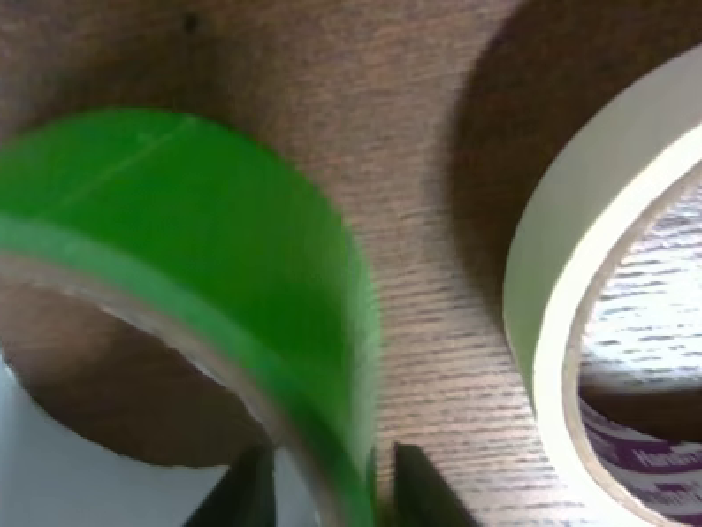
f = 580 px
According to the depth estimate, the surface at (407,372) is 119 mm from the camera.
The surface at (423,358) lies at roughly 117 mm from the camera.
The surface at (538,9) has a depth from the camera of 89 mm.
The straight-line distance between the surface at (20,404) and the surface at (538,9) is 126 mm.
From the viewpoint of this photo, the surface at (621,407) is 120 mm away.
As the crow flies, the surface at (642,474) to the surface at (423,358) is 46 mm.
